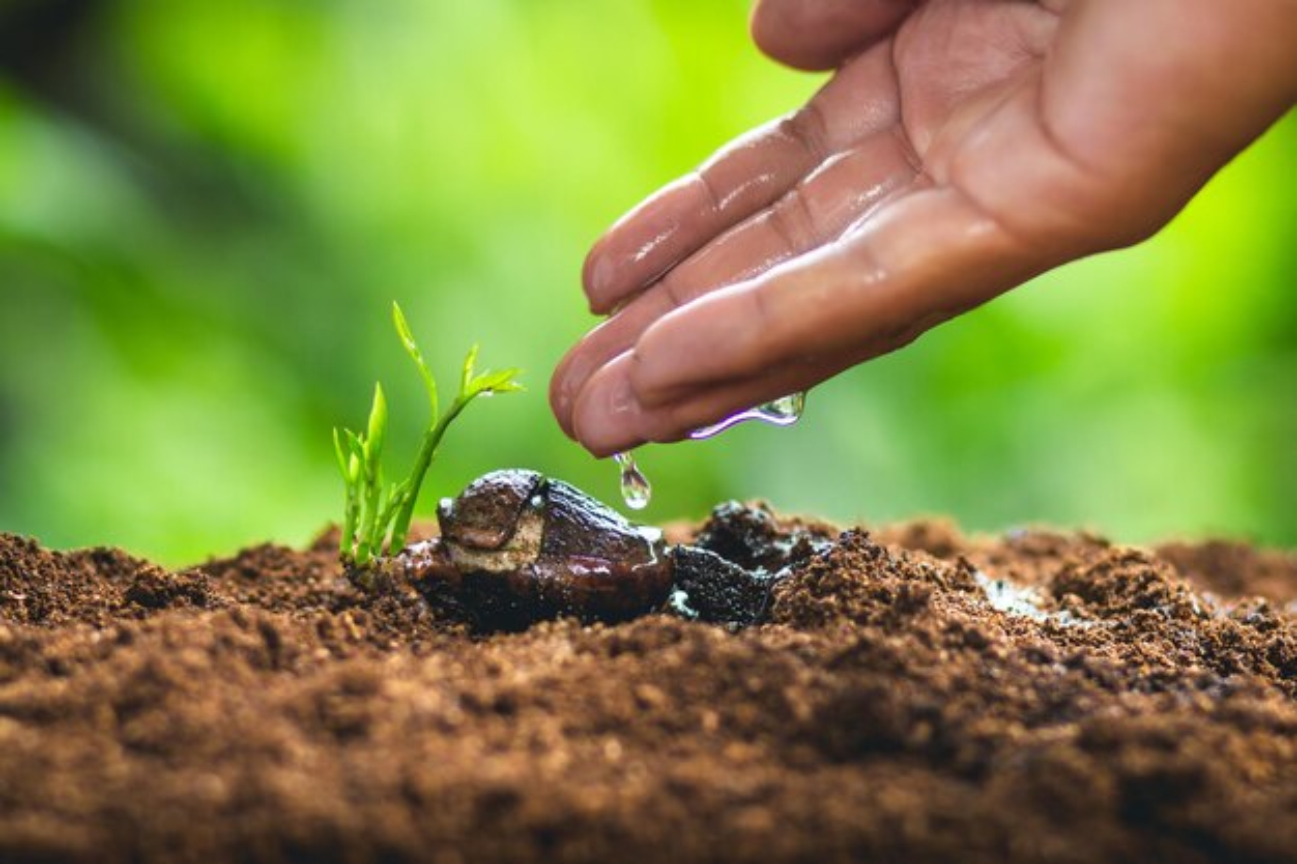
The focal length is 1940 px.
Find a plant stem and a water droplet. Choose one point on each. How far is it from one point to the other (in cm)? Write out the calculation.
Plant stem: pixel (421, 471), depth ≈ 32.7 cm
Water droplet: pixel (759, 413), depth ≈ 33.4 cm
Offset in the image plane ≈ 5.8 cm
Depth offset = 33.4 - 32.7 = 0.7 cm
Total distance = √(offset in the image plane² + depth offset²) = √(5.8² + 0.7²) = 5.8 cm
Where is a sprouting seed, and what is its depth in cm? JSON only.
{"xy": [365, 467], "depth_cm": 33.0}
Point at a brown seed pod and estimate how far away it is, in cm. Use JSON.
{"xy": [537, 556], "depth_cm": 31.2}
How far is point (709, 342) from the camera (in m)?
0.293
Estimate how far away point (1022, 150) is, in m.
0.295
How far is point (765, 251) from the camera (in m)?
0.338
